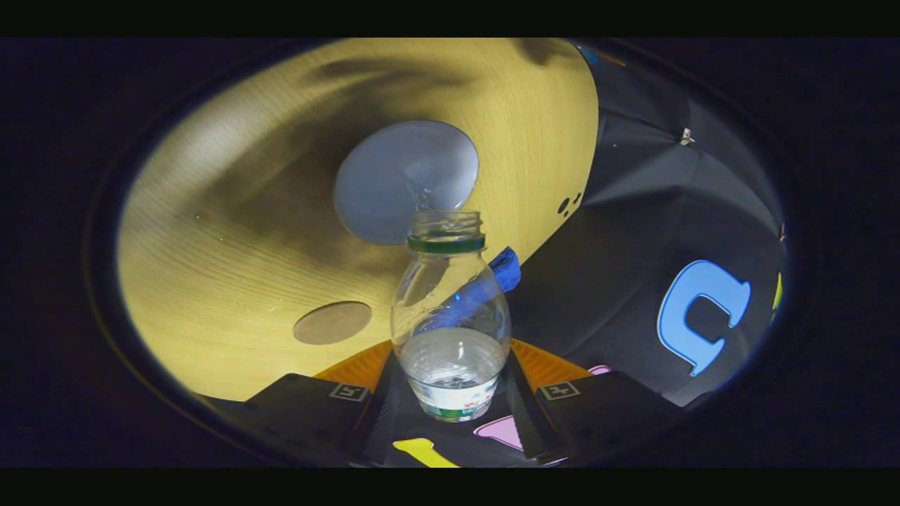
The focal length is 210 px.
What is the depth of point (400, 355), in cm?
10.7
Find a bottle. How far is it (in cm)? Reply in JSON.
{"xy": [451, 334], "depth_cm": 9.7}
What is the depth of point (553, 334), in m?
0.391
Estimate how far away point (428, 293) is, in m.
0.096
